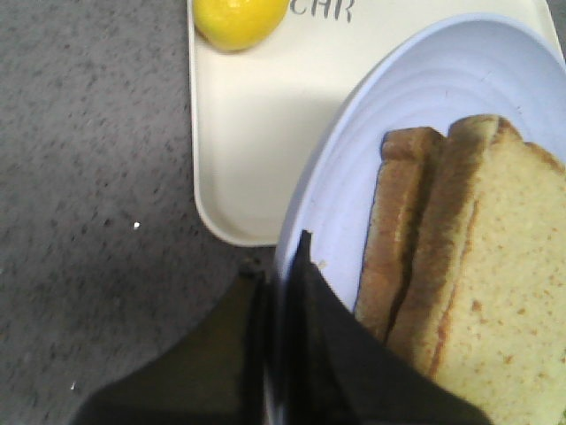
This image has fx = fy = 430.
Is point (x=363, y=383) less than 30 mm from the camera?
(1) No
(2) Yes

(1)

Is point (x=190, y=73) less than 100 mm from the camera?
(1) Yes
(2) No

(2)

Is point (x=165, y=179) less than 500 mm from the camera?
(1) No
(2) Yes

(2)

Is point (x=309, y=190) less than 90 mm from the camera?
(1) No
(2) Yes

(1)

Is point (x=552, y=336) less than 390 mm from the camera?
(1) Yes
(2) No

(1)

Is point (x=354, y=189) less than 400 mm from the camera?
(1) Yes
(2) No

(1)

